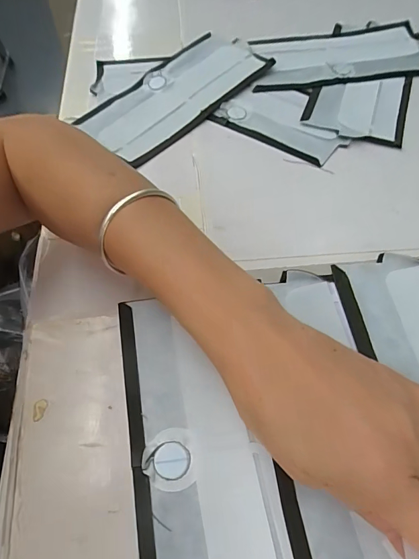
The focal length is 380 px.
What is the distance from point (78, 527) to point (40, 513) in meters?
0.023

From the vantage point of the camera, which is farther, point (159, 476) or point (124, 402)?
point (124, 402)

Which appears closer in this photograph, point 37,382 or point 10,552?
point 10,552

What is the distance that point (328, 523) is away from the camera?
203 millimetres

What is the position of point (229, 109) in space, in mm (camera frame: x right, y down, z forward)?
(21, -183, 449)

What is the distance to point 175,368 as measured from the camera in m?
0.256

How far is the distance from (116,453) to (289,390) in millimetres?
120

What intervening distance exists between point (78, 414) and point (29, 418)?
0.031 meters

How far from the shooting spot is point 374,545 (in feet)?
0.645

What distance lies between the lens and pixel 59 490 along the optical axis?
0.209m

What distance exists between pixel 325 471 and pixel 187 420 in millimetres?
99

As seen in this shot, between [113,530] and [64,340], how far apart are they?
0.128 m

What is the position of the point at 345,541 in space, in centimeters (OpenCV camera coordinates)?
(7.6, 14.7, 19.9)

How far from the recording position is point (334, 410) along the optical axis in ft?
0.541

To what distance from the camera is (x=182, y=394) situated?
0.802 ft

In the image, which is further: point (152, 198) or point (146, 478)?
point (152, 198)

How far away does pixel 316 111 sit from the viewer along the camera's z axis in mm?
451

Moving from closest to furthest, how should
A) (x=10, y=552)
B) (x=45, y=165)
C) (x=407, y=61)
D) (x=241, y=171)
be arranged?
1. (x=10, y=552)
2. (x=45, y=165)
3. (x=241, y=171)
4. (x=407, y=61)

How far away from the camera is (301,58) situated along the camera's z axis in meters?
0.502

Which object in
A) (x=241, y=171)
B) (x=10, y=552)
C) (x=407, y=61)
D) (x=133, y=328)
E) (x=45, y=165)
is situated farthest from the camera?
(x=407, y=61)

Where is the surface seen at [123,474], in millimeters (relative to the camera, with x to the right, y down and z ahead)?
(-52, 118, 215)

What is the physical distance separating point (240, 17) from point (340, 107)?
1.032ft

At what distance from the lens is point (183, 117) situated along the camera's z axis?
44.5 centimetres
